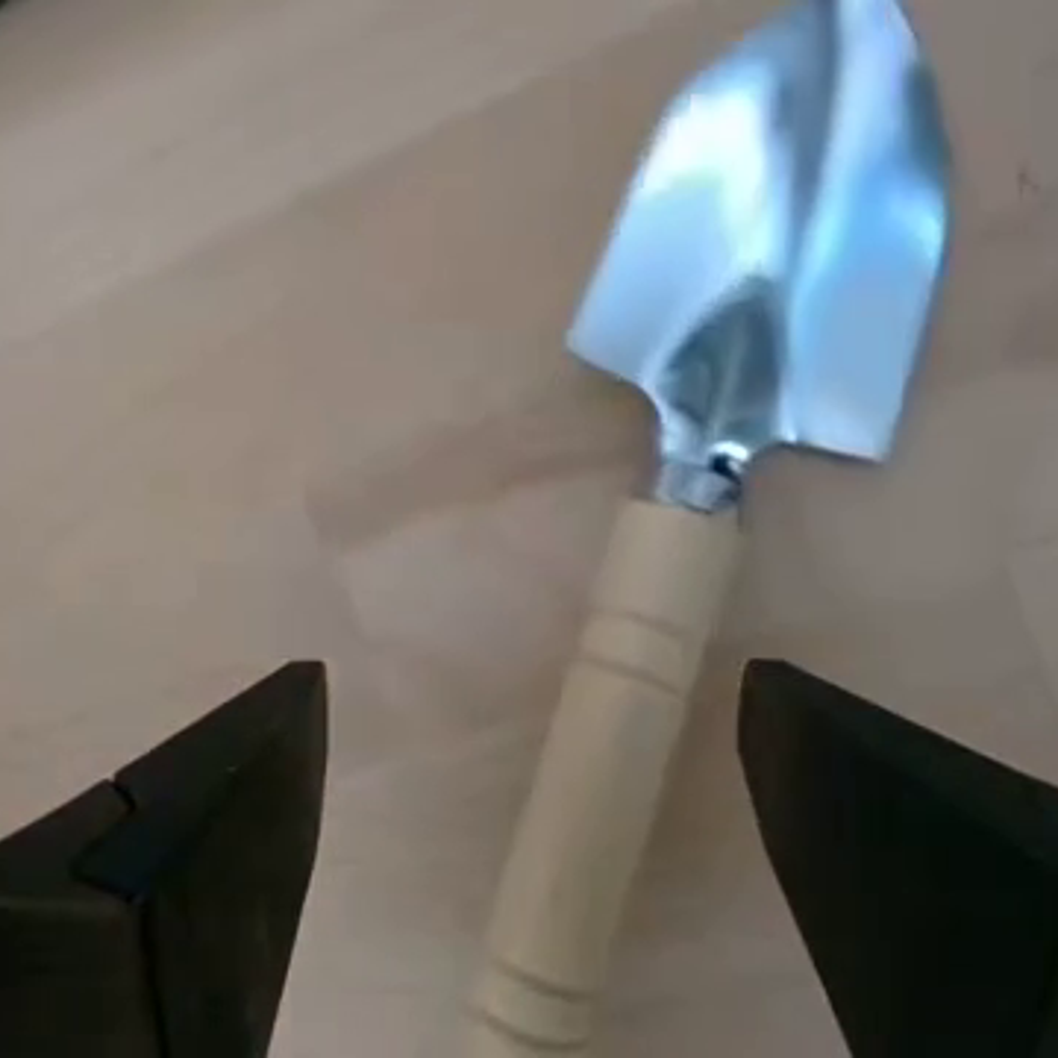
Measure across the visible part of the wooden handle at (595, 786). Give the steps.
Real size ≈ 1.8 cm
Edge pixels: (538, 769), (656, 805)
Size in pixels = √((656 - 538)² + (805 - 769)²) = 123 px
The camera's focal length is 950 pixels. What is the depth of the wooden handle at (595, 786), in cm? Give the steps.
Depth = focal length × real size / size in pixels = 950 × 1.8 / 123 = 13.9 cm
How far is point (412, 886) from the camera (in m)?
0.158
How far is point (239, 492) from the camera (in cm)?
17.3
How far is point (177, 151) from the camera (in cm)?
18.0
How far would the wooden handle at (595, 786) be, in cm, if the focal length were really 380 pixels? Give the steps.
Depth = focal length × real size / size in pixels = 380 × 1.8 / 123 = 5.6 cm
